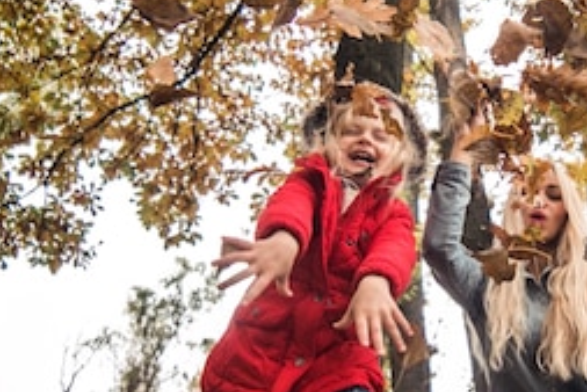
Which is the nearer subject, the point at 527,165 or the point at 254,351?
the point at 527,165

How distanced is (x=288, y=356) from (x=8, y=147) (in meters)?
4.54

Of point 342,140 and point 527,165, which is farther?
point 342,140

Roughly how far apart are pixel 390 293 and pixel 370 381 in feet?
1.14

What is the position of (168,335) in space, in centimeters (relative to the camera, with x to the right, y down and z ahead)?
(-371, 446, 2183)

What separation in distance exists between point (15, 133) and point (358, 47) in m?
3.57

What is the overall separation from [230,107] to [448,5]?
10.8 ft

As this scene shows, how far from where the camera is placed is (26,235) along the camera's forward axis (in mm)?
6734

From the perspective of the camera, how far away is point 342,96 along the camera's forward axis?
259 cm

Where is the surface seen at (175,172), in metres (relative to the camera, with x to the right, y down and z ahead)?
(-1.33, -0.30, 8.14)

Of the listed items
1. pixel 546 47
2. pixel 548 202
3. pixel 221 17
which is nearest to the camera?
pixel 546 47

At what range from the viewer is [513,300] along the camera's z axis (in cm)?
216

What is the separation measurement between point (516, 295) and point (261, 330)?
3.00 ft

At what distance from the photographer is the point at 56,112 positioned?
7.12 m

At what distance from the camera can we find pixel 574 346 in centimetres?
200

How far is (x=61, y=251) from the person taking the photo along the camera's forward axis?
695cm

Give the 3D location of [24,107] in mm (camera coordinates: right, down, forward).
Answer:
(-2291, -812, 6332)

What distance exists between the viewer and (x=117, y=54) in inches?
285

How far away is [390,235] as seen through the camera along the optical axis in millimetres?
1966

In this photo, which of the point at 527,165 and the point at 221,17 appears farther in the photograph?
the point at 221,17

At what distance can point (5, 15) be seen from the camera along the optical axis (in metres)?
6.09

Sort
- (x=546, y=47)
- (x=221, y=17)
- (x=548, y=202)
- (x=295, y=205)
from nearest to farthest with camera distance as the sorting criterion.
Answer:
(x=546, y=47), (x=295, y=205), (x=548, y=202), (x=221, y=17)

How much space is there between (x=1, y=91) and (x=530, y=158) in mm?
5582
